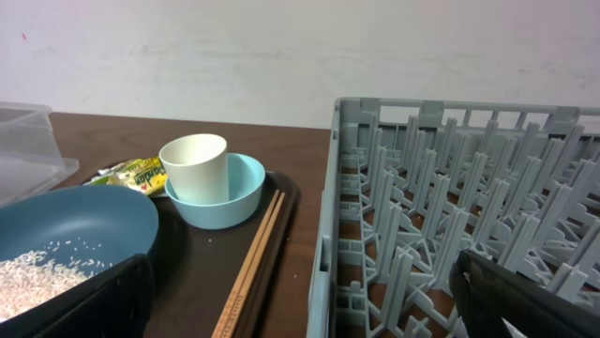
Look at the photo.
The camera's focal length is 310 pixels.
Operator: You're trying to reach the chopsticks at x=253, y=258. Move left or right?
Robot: left
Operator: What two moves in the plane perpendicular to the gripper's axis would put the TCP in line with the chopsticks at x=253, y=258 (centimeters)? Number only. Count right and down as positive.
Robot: -4.6, 14.4
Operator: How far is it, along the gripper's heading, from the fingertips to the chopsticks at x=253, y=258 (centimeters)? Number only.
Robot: 17.4
